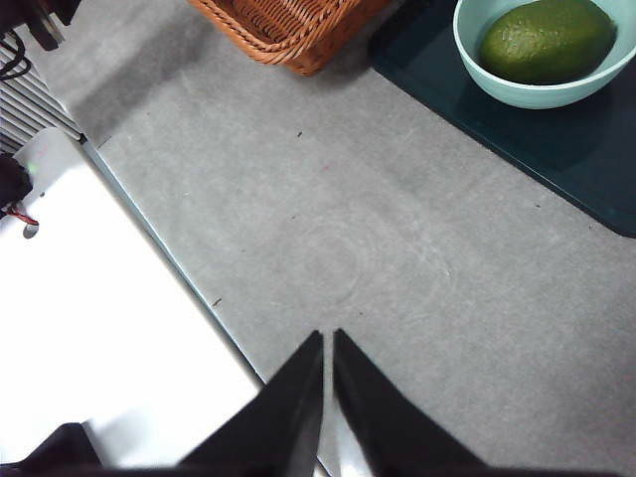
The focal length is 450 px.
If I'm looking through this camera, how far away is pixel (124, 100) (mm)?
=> About 466 mm
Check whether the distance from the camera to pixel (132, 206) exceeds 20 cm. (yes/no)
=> Yes
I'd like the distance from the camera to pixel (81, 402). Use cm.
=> About 36.0 cm
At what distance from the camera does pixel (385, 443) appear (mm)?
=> About 71 mm
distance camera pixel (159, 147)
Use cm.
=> About 43.1 cm
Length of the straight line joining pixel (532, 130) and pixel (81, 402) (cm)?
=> About 40.4 cm
